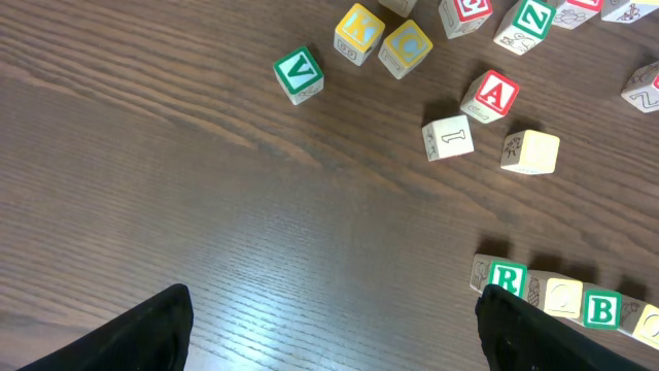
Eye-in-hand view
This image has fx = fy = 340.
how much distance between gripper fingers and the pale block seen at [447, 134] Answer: 20.7 centimeters
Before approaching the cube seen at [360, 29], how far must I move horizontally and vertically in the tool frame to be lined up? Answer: right by 2.3 centimeters, up by 6.7 centimeters
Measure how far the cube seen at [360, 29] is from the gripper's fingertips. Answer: 23.2 centimeters
